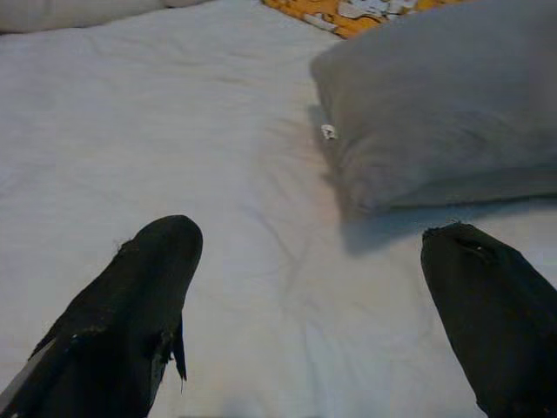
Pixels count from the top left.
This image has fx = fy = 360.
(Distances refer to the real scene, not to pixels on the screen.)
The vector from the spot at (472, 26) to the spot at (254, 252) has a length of 27 cm.
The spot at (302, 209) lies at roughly 36 cm from the camera.
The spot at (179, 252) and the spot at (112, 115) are 53 cm apart.
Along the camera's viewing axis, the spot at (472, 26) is 30 cm out.
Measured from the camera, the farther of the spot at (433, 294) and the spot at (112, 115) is the spot at (112, 115).
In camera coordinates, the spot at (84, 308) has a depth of 6 cm.
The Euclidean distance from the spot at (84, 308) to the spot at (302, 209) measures 31 cm.
